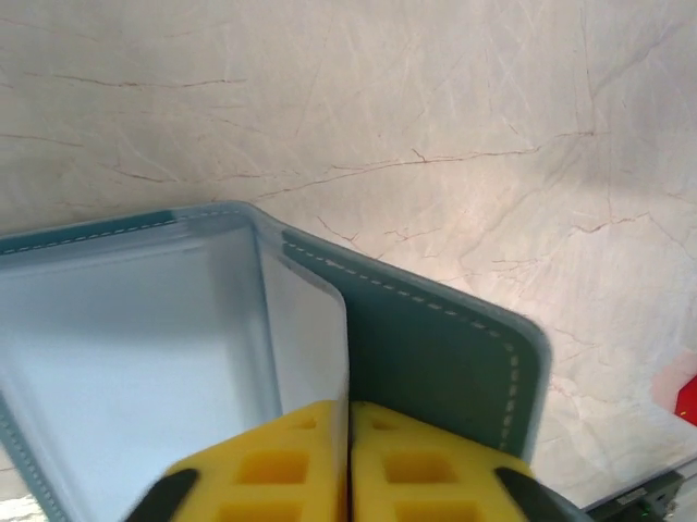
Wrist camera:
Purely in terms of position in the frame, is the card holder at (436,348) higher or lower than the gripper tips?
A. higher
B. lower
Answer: A
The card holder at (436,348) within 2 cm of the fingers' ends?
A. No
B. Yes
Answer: A
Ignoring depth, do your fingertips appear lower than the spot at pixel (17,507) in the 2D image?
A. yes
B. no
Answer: B
